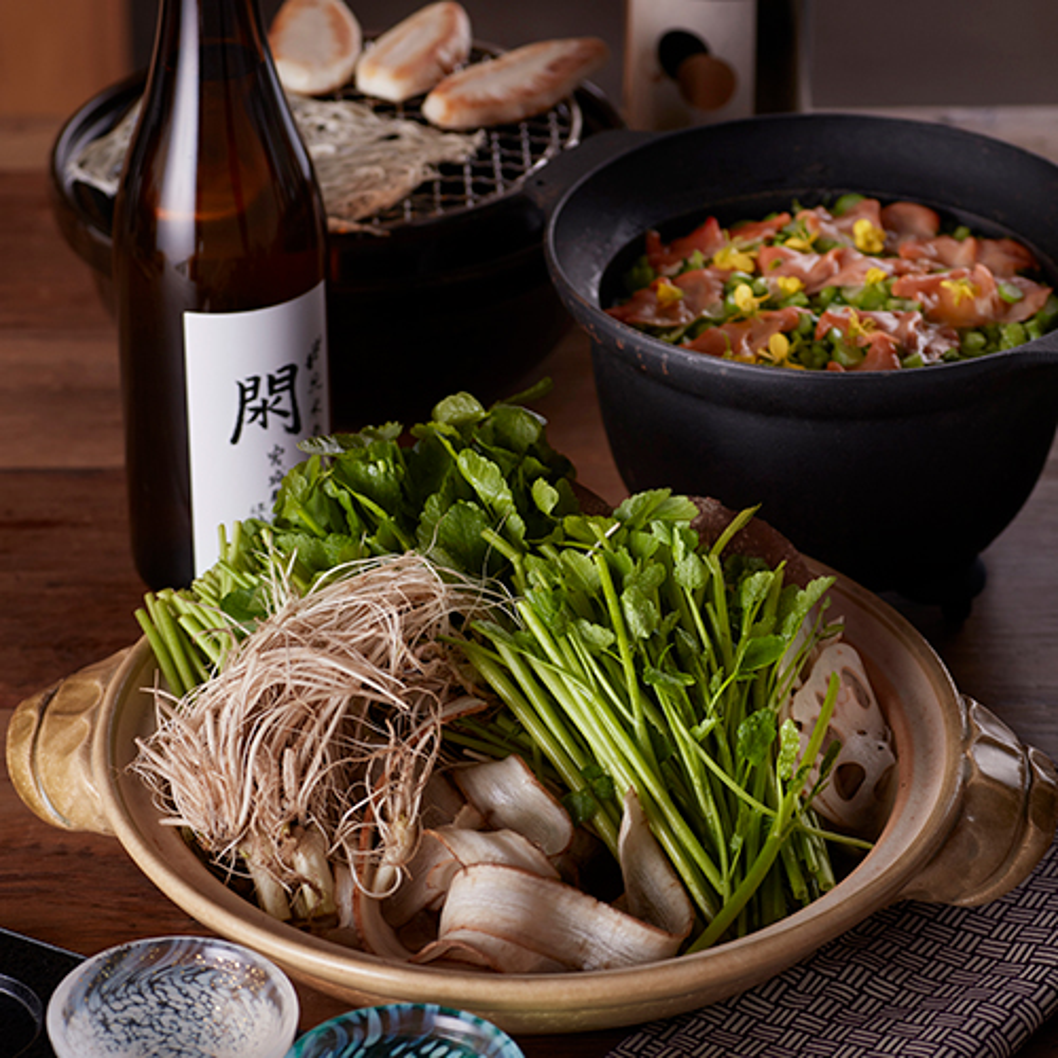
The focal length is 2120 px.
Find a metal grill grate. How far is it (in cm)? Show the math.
Location: (483, 166)
Endpoints: (367, 223), (580, 134)
Size in the image = sqrt((580 - 367)^2 + (223 - 134)^2) = 231 px
Actual size ≈ 10.9 cm
Distance = focal length * actual size / size in the image = 2120 * 10.9 / 231 = 100.0 cm
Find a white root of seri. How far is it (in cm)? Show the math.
Location: (320, 726)
Endpoints: (206, 849), (455, 582)
Size in the image = sqrt((455 - 206)^2 + (849 - 582)^2) = 365 px
Actual size ≈ 12.0 cm
Distance = focal length * actual size / size in the image = 2120 * 12.0 / 365 = 69.7 cm
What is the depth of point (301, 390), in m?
0.837
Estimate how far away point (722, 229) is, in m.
0.957
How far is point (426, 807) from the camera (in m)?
0.701
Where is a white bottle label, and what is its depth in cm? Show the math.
Location: (250, 409)
Endpoints: (199, 574), (288, 301)
Size in the image = sqrt((288 - 199)^2 + (574 - 301)^2) = 287 px
Actual size ≈ 11.2 cm
Distance = focal length * actual size / size in the image = 2120 * 11.2 / 287 = 82.7 cm
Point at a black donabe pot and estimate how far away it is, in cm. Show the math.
Location: (390, 282)
Endpoints: (51, 193), (563, 329)
Size in the image = sqrt((563 - 51)^2 + (329 - 193)^2) = 530 px
Actual size ≈ 23.7 cm
Distance = focal length * actual size / size in the image = 2120 * 23.7 / 530 = 94.8 cm
